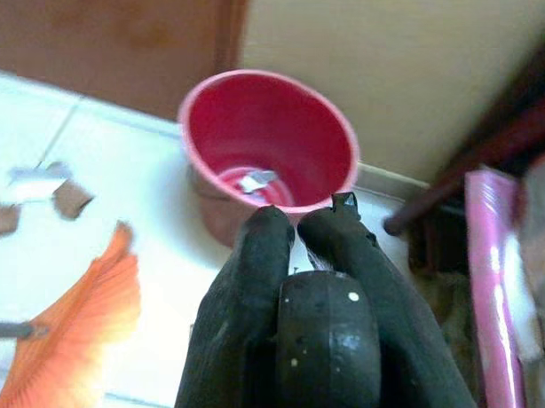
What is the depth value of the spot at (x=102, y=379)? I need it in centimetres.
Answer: That's 61.2 centimetres.
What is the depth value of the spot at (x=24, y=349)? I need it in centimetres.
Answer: Depth: 57.9 centimetres.
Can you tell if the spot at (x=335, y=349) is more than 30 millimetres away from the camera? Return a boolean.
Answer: True
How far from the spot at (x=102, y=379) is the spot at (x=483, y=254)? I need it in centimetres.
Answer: That's roughly 64.0 centimetres.
